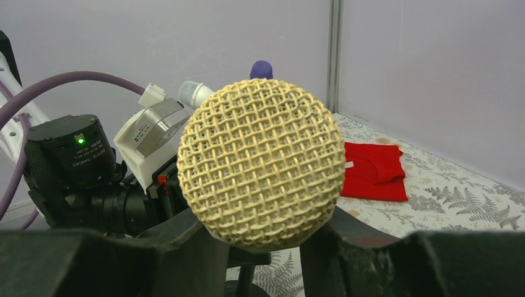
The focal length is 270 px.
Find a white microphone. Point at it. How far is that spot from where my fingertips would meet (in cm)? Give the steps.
Where the fingertips would meet: at (263, 184), depth ≈ 14.9 cm
White microphone: at (194, 92), depth ≈ 45.2 cm
Ahead = object depth − fingertip depth = 45.2 − 14.9 = 30.3 cm
Right of the fingertips ≈ -11.9 cm
Down from the fingertips ≈ -11.8 cm
Total distance = √(ahead² + right² + down²) = √(30.3² + (-11.9)² + (-11.8)²) = 34.6 cm
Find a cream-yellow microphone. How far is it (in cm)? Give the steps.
Pixel: (261, 160)
Edge pixels: (231, 243), (290, 84)
Span in pixels = √((290 − 231)² + (243 − 84)²) = 170 px
True span ≈ 5.4 cm
Depth = focal length × true span / span in pixels = 270 × 5.4 / 170 = 8.6 cm
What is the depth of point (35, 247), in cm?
3.3
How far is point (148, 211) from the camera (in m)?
0.229
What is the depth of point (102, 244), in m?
0.036
